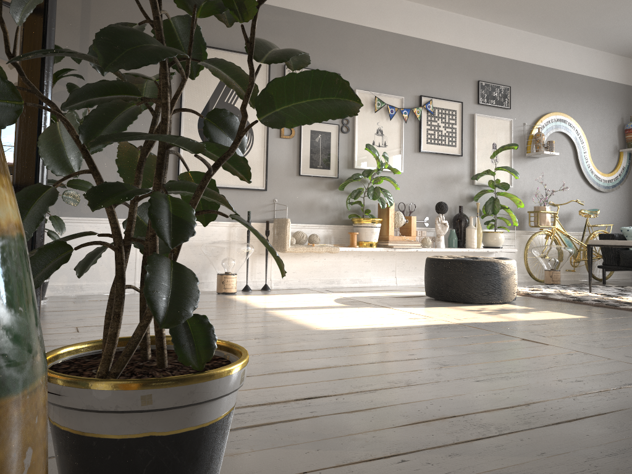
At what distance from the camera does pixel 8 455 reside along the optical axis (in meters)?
0.31

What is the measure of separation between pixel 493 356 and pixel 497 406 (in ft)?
2.43

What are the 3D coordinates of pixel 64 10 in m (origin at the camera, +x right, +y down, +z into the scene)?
(-1.97, -1.77, 4.17)

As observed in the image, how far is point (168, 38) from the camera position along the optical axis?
1113 millimetres

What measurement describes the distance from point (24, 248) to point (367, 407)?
1.45m

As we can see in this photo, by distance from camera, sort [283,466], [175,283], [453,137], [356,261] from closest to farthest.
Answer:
[175,283] < [283,466] < [356,261] < [453,137]

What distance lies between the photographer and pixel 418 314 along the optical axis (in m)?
3.59

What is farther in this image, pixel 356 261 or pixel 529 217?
pixel 529 217

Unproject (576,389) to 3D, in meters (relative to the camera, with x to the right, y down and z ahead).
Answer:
(0.89, 0.52, 1.90)

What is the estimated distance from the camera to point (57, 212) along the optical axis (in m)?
4.19

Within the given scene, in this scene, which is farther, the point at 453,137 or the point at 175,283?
the point at 453,137

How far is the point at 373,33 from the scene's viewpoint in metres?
5.46

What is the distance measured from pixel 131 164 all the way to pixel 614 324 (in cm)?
319

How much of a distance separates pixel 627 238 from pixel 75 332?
19.3 feet

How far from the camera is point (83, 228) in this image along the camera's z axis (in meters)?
4.27

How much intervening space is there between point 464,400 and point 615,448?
46cm

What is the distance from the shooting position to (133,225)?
1004 mm

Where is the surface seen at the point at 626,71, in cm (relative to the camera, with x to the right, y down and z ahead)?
(422, -224, 731)

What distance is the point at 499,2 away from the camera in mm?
5634

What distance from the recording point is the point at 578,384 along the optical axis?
1974 mm

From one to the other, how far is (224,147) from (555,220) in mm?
6095

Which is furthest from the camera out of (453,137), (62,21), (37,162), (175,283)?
(453,137)

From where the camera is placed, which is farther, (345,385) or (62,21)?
(62,21)
